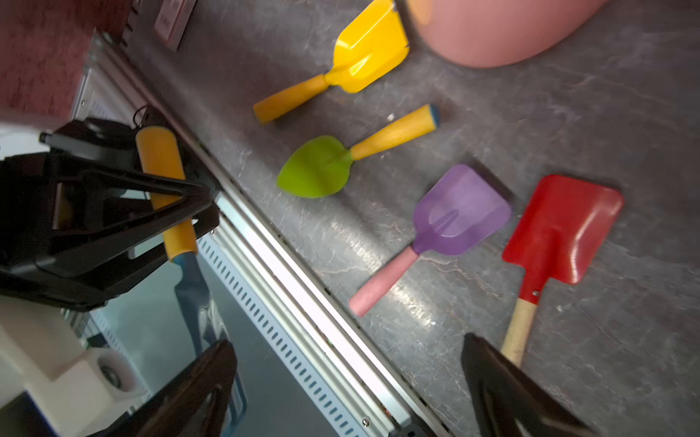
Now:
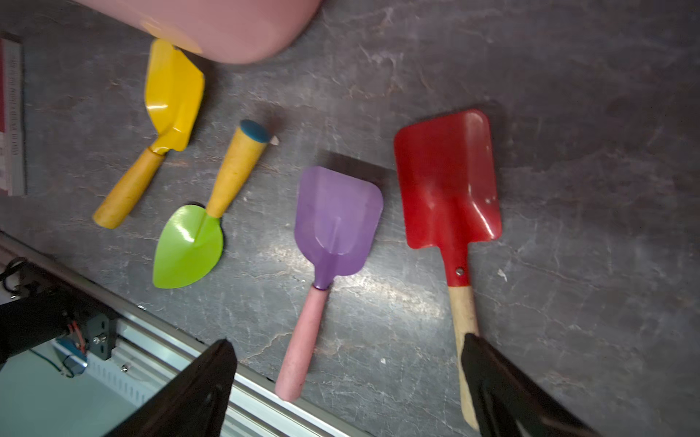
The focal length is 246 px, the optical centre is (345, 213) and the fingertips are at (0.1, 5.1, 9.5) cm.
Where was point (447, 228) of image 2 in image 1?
[540, 260]
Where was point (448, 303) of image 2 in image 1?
[509, 309]
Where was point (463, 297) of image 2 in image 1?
[529, 311]
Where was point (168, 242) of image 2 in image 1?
[301, 156]
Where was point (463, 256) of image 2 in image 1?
[541, 284]
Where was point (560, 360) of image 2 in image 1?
[567, 382]
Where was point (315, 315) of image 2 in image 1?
[403, 268]
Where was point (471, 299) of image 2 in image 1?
[533, 314]
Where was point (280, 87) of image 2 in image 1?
[461, 87]
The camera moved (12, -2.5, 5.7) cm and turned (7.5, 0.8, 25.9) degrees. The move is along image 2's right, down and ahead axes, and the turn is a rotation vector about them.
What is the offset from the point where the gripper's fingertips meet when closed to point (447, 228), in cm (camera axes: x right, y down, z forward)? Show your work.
Same point in image 1: (540, 260)
Lens distortion: small
With the camera's turn undone = (540, 260) rotated by (-7.5, -0.8, -25.9) degrees = (544, 202)
Parallax in x = 544 - 447 = 97 px
Pixels from centre = 544 - 345 = 199 px
Depth = (focal length * move right - pixels from centre * move ahead) / parallax = (246 * 12 - 199 * 5.7) / 97 = (2952 - 1134.3) / 97 = 1817.7 / 97 = 18.7 cm
Right of the camera = (x - centre x) * depth / focal length = (447 - 345) * 18.7 / 246 = 7.8 cm
Down from the camera = (y - centre y) * depth / focal length = (228 - 213) * 18.7 / 246 = 1.1 cm
Offset = (right, down, depth) - fingertips = (7.8, 1.1, 18.7) - (0.1, 5.1, 9.5) = (7.7, -4.0, 9.2) cm
Between the fingers? no
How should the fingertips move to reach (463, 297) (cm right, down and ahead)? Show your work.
Same point in image 1: (529, 311)
Lens distortion: small
With the camera's turn undone = (529, 311) rotated by (-7.5, -0.8, -25.9) degrees = (563, 253)
Parallax in x = 563 - 463 = 100 px
Pixels from centre = 563 - 345 = 218 px
Depth = (focal length * move right - pixels from centre * move ahead) / parallax = (246 * 12 - 218 * 5.7) / 100 = (2952 - 1242.6) / 100 = 1709.4 / 100 = 17.1 cm
Right of the camera ~ 8.3 cm
Down from the camera ~ 5.5 cm
Offset = (right, down, depth) - fingertips = (8.3, 5.5, 17.1) - (0.1, 5.1, 9.5) = (8.2, 0.4, 7.6) cm
Between the fingers? no
